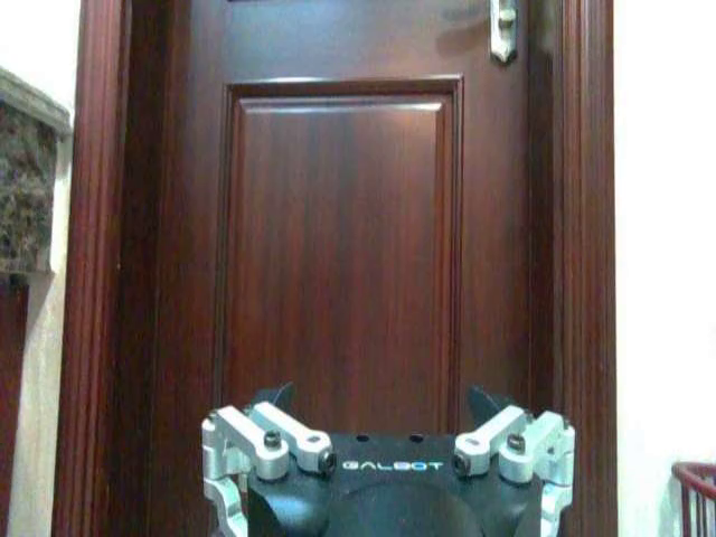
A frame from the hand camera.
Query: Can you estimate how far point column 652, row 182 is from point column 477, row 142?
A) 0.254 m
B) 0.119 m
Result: A
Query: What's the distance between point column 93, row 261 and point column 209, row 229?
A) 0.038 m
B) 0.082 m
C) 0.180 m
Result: C
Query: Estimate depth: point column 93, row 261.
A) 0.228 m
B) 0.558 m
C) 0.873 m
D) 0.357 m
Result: B
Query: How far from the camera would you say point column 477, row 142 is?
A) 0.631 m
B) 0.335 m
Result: A
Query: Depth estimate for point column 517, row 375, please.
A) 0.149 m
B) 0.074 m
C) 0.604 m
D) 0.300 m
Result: C
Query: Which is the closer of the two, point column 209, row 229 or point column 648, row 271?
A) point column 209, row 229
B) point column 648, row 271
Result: B
